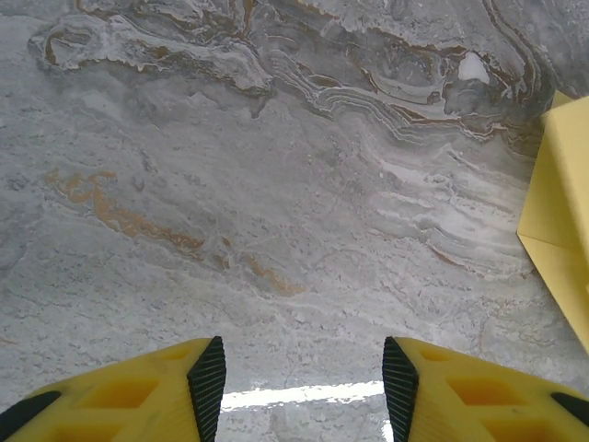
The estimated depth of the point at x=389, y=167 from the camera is 19.6 centimetres.
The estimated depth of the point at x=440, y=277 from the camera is 20.2 centimetres.
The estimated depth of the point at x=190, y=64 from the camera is 17.1 centimetres.
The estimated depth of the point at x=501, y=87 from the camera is 21.7 centimetres.
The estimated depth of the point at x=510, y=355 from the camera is 21.2 centimetres.
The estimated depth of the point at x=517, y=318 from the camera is 21.4 centimetres.
